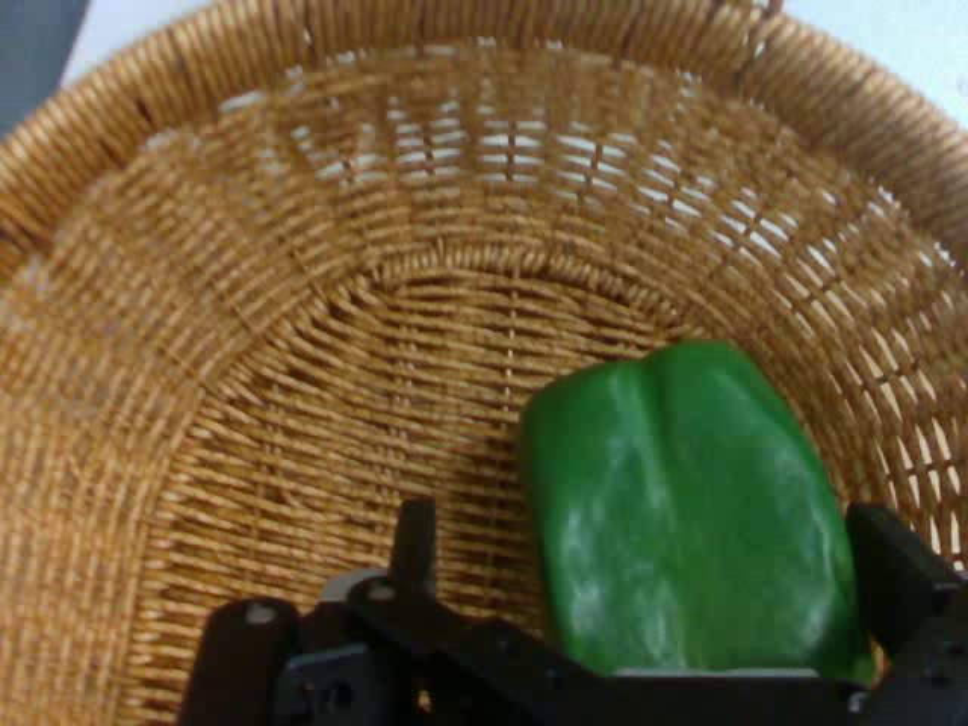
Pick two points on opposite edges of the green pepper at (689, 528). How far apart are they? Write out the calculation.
Physical size ≈ 5.8 cm
Edge pixels: (541, 558), (837, 499)
Size in the image = √((837 - 541)² + (558 - 499)²) = 302 px
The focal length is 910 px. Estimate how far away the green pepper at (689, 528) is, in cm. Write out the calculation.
Distance from the camera = focal length · physical size / size in the image = 910 · 5.8 / 302 = 17.5 cm
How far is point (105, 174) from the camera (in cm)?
20.6
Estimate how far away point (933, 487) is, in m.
0.22
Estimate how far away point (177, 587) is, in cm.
23.7
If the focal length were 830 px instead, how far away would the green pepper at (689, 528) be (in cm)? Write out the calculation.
Distance from the camera = focal length · physical size / size in the image = 830 · 5.8 / 302 = 15.9 cm
